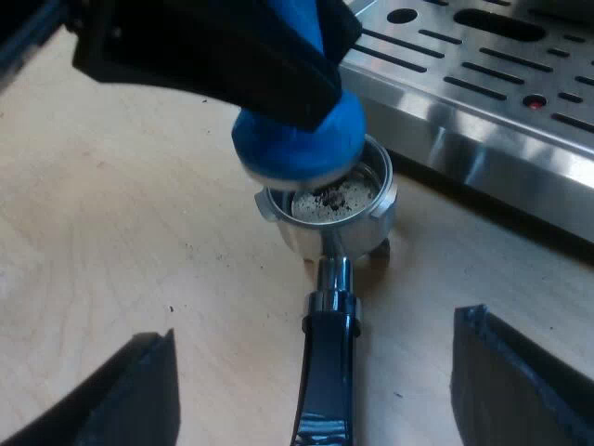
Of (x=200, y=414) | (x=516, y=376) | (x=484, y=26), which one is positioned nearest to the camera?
(x=516, y=376)

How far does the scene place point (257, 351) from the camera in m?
0.280

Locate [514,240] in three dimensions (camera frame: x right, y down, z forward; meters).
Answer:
(0.108, 0.004, 0.295)

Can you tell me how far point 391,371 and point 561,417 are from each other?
188mm

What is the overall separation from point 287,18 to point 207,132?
249 millimetres

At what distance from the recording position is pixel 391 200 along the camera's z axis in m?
0.247

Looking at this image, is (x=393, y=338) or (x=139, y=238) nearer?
(x=393, y=338)

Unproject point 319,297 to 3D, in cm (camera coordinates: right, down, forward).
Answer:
(0.6, 2.8, 24.9)

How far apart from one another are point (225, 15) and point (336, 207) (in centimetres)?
13.2

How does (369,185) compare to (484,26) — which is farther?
(484,26)

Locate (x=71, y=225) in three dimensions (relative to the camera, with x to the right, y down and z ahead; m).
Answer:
(-0.152, -0.005, 0.370)

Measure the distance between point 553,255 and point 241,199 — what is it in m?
0.181

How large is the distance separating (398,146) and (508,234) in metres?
0.075

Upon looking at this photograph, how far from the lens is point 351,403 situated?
0.226m

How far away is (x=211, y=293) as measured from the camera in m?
0.310

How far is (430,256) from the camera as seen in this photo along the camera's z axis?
299 millimetres

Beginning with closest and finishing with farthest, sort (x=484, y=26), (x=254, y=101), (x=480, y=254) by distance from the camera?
(x=254, y=101) → (x=480, y=254) → (x=484, y=26)

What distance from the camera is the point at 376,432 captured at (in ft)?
0.795

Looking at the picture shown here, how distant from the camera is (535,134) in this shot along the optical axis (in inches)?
10.40

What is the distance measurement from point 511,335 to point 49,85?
50.0cm

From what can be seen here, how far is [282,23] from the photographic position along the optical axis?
0.169 meters

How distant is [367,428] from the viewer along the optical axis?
0.244 meters

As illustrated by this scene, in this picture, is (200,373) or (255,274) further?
(255,274)
